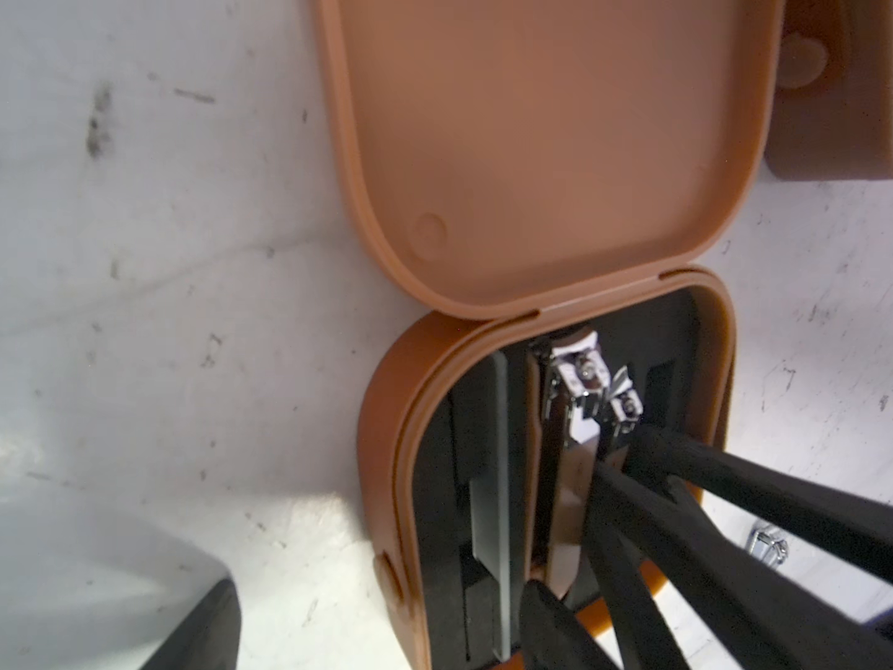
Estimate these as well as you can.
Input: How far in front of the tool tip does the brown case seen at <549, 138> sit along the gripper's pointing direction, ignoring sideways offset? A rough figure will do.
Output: The brown case seen at <549, 138>: 0.03 m.
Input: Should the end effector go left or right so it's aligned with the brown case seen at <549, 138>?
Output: Right, no doubt.
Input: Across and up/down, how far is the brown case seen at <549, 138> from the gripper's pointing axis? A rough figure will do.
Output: You'd move 0.03 m right and 0.09 m up.
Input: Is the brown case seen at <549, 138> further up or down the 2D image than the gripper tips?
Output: The brown case seen at <549, 138> is further up in the 2D image.
